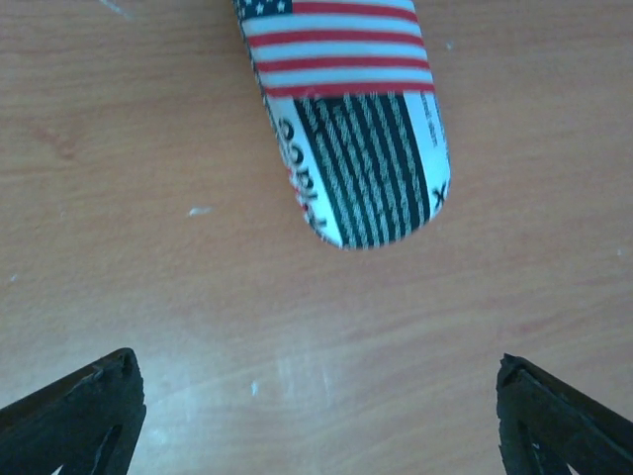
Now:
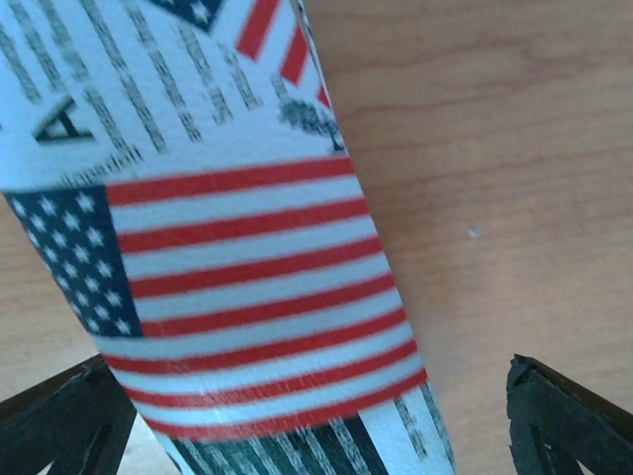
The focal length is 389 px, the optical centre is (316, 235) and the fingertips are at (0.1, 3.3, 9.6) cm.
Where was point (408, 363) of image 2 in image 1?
[428, 74]
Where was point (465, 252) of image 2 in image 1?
[445, 59]
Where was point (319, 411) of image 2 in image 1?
[383, 84]
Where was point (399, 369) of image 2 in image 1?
[423, 74]
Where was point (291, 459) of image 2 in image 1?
[366, 116]
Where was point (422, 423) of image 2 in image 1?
[434, 119]
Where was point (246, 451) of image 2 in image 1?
[341, 106]
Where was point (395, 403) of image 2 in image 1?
[421, 96]
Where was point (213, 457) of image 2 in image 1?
[320, 111]
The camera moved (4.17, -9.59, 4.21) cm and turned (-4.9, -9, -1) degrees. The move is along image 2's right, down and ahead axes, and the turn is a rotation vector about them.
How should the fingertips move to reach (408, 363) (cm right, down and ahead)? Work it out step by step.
In image 1: (428, 74)
Lens distortion: small
Without the rotation = (428, 74) rotated by (4.9, 9, 1) degrees = (508, 24)
Disparity in y = 24 − 363 = -339 px
Pixels from centre = 24 − 235 = -211 px
Depth = (focal length × move down − pixels from centre × move ahead) ÷ disparity = (389 × (-9.59) − (-211) × 4.21) ÷ (-339) = (-3730.51 − (-888.31)) ÷ (-339) = -2842.2 ÷ (-339) = 8.4 cm
Right of the camera = (x − centre x) × depth ÷ focal length = (408 − 316) × 8.4 ÷ 389 = 2.0 cm
Down from the camera = (y − centre y) × depth ÷ focal length = (363 − 235) × 8.4 ÷ 389 = 2.8 cm
From the fingertips = (right, down, depth) − fingertips = (2.0, 2.8, 8.4) − (0.1, 3.3, 9.6) = (1.9, -0.5, -1.2) cm
If I closed now, would that point be between the fingertips? yes
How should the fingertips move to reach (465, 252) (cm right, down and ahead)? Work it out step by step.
In image 1: (445, 59)
Lens distortion: small
Without the rotation = (445, 59) rotated by (4.9, 9, 1) degrees = (529, 6)
Disparity in y = 6 − 252 = -246 px
Pixels from centre = 6 − 235 = -229 px
Depth = (focal length × move down − pixels from centre × move ahead) ÷ disparity = (389 × (-9.59) − (-229) × 4.21) ÷ (-246) = (-3730.51 − (-964.09)) ÷ (-246) = -2766.42 ÷ (-246) = 11.2 cm
Right of the camera = (x − centre x) × depth ÷ focal length = (465 − 316) × 11.2 ÷ 389 = 4.3 cm
Down from the camera = (y − centre y) × depth ÷ focal length = (252 − 235) × 11.2 ÷ 389 = 0.5 cm
From the fingertips = (right, down, depth) − fingertips = (4.3, 0.5, 11.2) − (0.1, 3.3, 9.6) = (4.2, -2.8, 1.6) cm
If I closed now, would that point be between the fingertips? no
